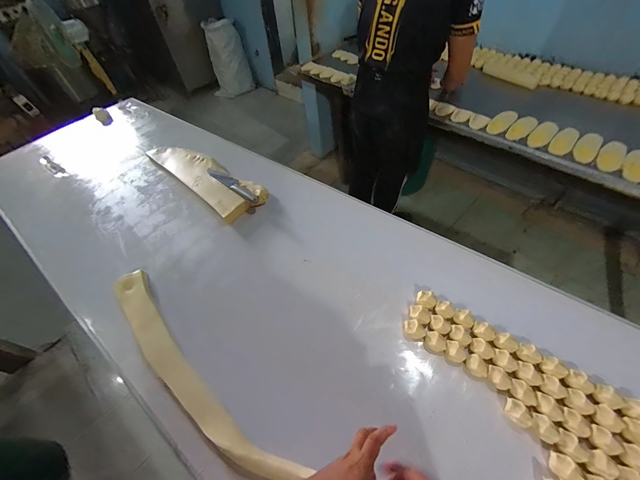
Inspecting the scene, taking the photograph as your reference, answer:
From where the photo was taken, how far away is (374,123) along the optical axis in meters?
1.37

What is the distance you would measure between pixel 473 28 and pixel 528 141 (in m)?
0.47

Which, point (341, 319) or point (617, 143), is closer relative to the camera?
point (341, 319)

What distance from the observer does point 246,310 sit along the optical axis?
0.82 m

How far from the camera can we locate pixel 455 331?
0.64 metres

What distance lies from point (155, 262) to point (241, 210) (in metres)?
0.30

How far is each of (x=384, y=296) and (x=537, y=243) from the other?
4.611 feet

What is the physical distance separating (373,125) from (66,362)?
2041mm

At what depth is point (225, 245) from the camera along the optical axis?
2.902 ft

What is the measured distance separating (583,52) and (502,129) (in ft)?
2.40

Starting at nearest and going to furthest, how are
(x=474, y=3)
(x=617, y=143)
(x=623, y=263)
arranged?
(x=474, y=3), (x=617, y=143), (x=623, y=263)

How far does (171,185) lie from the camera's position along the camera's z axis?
42.74 inches

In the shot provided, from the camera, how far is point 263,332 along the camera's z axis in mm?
829

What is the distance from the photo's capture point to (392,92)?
48.09 inches

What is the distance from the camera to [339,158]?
7.107 ft

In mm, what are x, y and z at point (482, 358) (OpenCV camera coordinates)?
(357, 261, 623)

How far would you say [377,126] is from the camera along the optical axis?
1380 mm

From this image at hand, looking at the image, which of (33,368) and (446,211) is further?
(446,211)

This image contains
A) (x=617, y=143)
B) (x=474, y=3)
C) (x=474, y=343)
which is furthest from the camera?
(x=617, y=143)

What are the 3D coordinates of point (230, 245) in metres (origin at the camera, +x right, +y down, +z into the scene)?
(-0.281, 0.019, 0.890)

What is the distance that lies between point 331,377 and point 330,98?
191.3 cm

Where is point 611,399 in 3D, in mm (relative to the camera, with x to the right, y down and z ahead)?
(560, 306, 542)

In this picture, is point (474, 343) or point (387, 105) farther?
point (387, 105)
